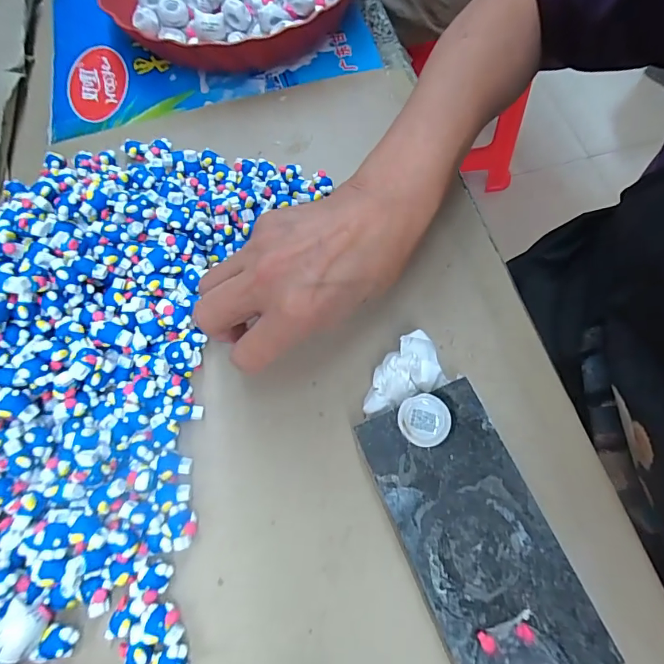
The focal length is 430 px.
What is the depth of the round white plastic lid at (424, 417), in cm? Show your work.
Edge pixels: (424, 393), (424, 448)
Physical span ≈ 3.1 cm
Span in pixels = 448 - 393 = 55 px
Depth = focal length × physical span / span in pixels = 430 × 3.1 / 55 = 24.2 cm
